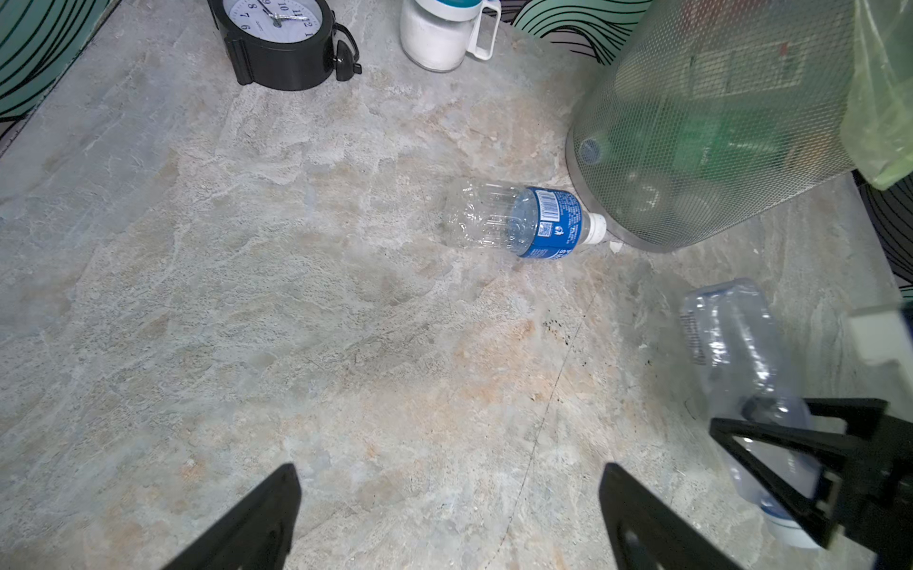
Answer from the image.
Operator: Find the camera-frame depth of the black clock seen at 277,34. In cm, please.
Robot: 30.4 cm
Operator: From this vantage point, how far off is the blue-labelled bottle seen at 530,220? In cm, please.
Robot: 28.9 cm
